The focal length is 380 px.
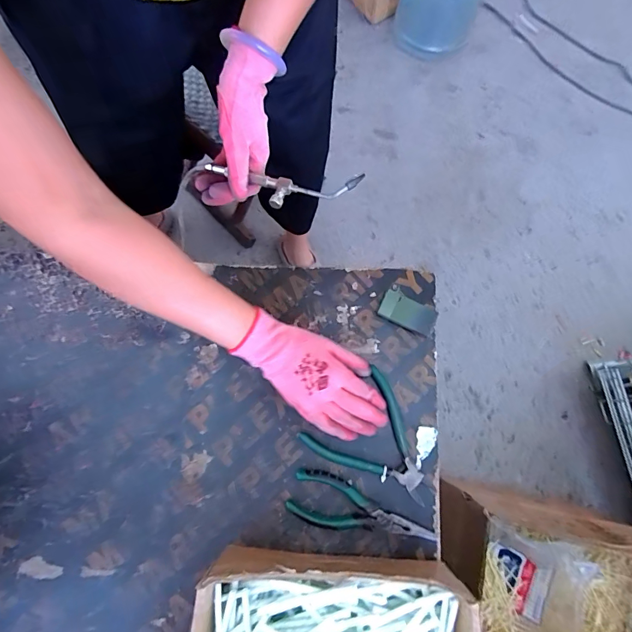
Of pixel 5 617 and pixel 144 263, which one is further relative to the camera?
pixel 5 617

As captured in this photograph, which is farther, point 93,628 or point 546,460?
point 546,460

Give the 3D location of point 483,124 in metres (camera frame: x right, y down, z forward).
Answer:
(0.528, -0.604, 1.214)

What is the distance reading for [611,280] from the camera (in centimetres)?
108.8

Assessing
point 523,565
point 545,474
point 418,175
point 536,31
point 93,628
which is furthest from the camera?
point 536,31

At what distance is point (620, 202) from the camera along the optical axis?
114.4 cm

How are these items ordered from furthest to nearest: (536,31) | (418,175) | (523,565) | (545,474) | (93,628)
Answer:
(536,31) → (418,175) → (545,474) → (523,565) → (93,628)

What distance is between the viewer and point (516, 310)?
1.06m

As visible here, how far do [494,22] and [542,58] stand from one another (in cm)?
20.2

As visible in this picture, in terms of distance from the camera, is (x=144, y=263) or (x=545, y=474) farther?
(x=545, y=474)

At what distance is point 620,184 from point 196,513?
4.681 feet

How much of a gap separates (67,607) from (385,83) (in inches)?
56.79

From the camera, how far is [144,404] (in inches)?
17.83

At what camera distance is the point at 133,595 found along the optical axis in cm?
41.2

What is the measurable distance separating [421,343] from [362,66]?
1.16 meters

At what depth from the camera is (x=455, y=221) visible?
114.1 centimetres

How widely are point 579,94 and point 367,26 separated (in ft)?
2.40

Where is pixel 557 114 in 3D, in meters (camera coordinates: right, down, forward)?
(0.769, -0.640, 1.225)

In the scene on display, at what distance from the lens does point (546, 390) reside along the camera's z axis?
1011 millimetres

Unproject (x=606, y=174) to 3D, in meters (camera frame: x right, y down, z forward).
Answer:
(0.889, -0.433, 1.177)

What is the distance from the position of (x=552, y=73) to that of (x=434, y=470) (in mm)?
1424

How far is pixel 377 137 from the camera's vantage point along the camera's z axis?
3.905 ft

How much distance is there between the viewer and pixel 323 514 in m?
0.42
